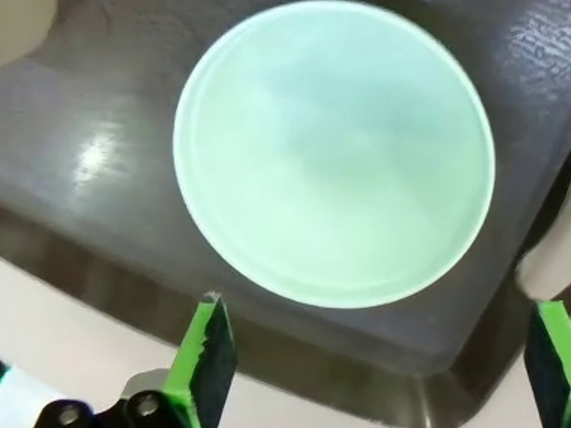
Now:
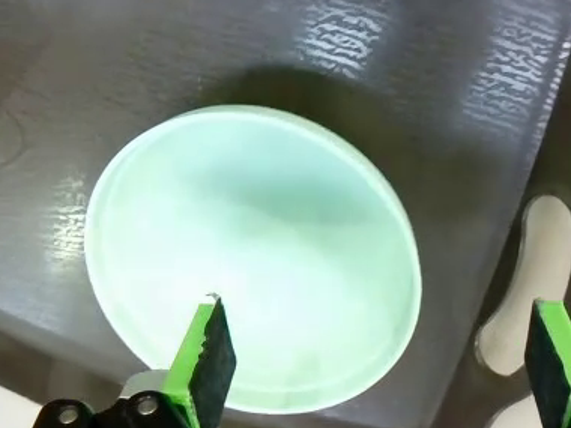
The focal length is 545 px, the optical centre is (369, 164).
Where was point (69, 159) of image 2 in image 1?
[154, 50]
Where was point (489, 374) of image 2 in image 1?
[526, 300]
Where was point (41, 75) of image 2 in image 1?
out of view
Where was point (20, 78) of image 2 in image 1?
out of view
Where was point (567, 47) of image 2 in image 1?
out of view
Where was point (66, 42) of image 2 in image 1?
out of view
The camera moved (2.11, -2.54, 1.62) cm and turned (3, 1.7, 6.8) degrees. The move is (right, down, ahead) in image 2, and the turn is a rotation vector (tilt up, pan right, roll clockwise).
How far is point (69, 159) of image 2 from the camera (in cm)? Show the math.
Match in image 1: (154, 50)
Lens distortion: too large to triangulate
Depth by eye ≈ 21.5 cm
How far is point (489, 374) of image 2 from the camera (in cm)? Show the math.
Match in image 1: (526, 300)
Lens distortion: too large to triangulate
Depth by eye ≈ 22.4 cm
